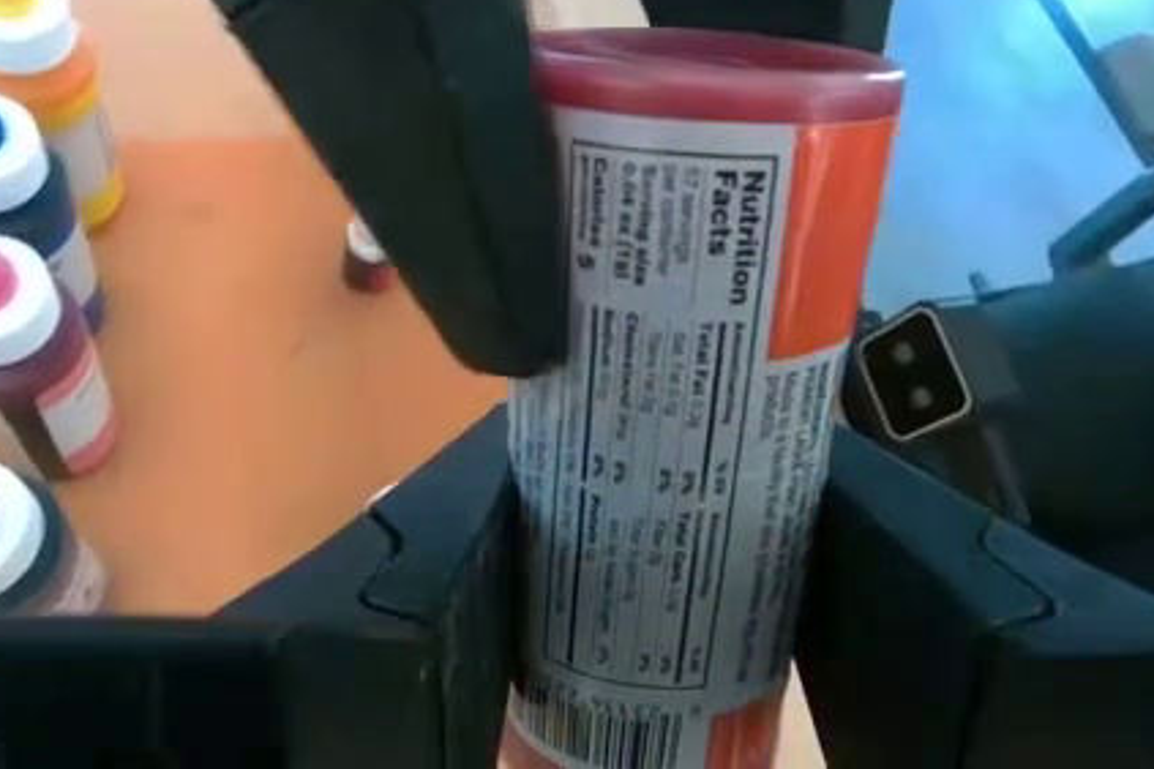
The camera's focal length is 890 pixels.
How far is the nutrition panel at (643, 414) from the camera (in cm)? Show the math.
True size ≈ 2.7 cm
Endpoints: (513, 411), (816, 420)
Size in the image = √((816 − 513)² + (420 − 411)²) = 303 px
Depth = focal length × true size ÷ size in the image = 890 × 2.7 ÷ 303 = 7.9 cm
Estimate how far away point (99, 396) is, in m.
0.246
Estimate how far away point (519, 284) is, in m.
0.072
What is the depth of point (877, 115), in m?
0.071
